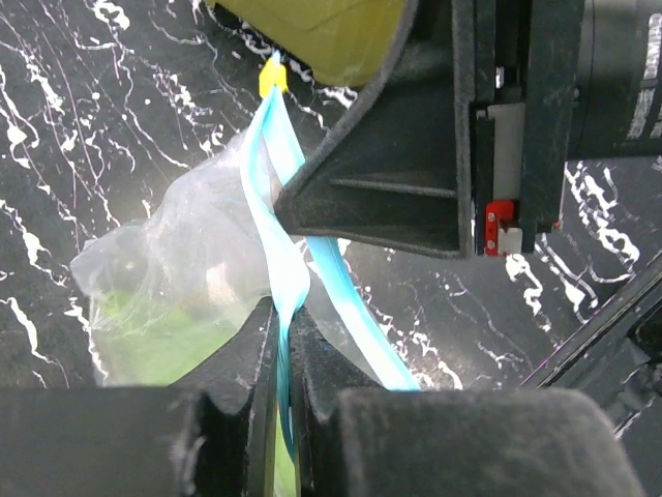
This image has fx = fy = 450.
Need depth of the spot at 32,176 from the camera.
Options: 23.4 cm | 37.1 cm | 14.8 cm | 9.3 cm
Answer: 37.1 cm
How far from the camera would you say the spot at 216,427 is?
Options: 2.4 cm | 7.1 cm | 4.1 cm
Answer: 4.1 cm
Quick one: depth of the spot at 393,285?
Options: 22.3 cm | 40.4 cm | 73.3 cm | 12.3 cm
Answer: 40.4 cm
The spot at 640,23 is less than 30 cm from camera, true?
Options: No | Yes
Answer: Yes
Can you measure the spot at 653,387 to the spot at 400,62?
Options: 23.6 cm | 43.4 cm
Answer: 43.4 cm
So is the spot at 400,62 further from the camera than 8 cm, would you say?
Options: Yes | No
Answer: Yes
